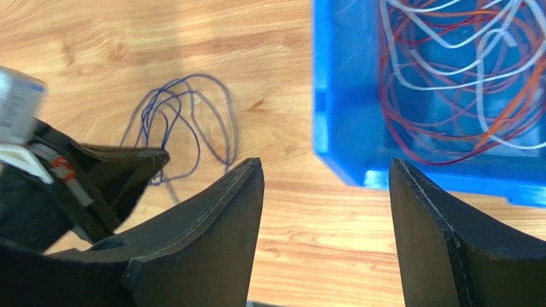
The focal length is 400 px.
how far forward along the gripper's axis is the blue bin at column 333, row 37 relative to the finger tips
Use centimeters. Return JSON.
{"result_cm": 10.6}

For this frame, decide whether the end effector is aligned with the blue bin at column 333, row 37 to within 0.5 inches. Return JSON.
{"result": false}

